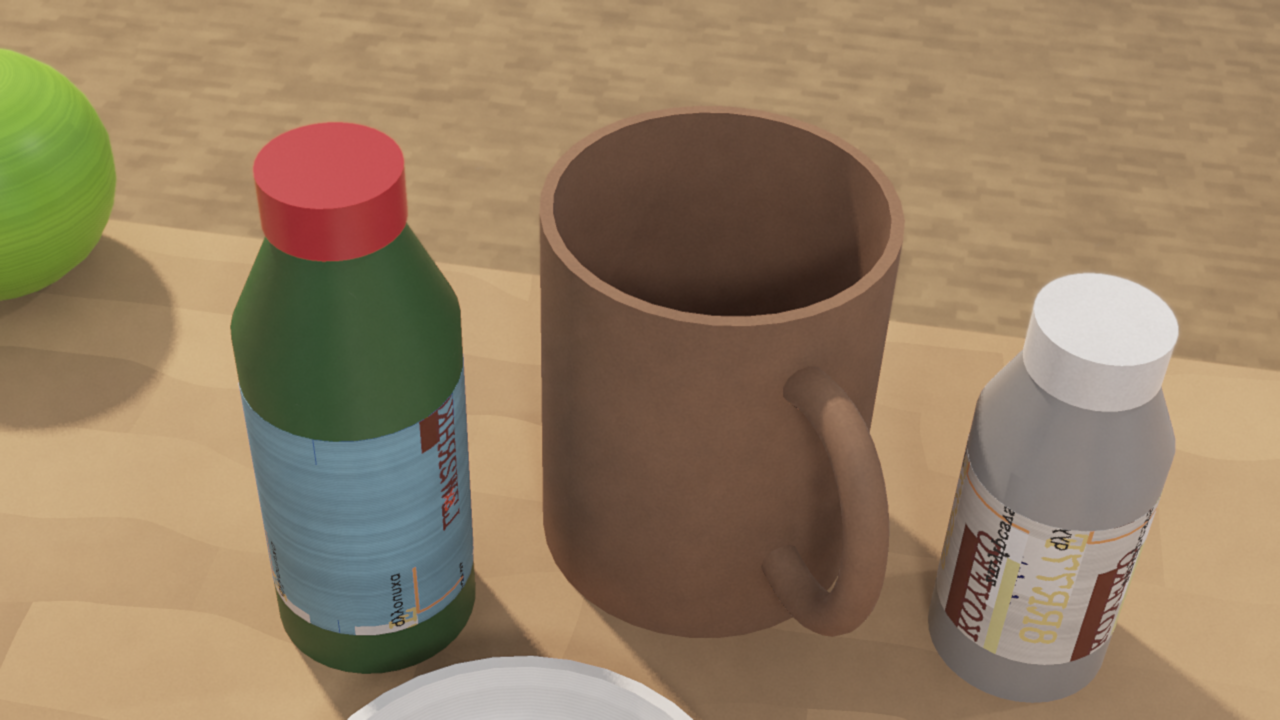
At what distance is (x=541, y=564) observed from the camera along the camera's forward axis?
43.3 centimetres

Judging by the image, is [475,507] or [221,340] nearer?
[475,507]

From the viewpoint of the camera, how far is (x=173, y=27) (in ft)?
7.149

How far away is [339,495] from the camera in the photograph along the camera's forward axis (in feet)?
1.190

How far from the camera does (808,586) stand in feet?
1.283

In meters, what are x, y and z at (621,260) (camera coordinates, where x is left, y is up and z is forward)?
(0.005, 0.026, 0.429)

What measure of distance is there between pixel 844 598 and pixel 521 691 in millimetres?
77

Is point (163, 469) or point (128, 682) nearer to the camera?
point (128, 682)

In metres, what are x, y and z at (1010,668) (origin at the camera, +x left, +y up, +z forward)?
(-0.088, -0.074, 0.398)

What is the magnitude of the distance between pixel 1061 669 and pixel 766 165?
0.464 ft

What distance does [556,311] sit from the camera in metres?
0.375

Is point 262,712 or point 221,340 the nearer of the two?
point 262,712

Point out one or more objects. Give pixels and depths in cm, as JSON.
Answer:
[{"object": "bottle", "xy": [1057, 492], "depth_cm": 35.7}]

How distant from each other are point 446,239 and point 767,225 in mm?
1462

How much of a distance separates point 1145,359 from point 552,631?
161 mm

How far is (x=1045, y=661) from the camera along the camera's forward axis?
1.292 feet

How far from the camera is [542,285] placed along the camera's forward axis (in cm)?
38.3

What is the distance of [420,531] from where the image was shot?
1.241ft
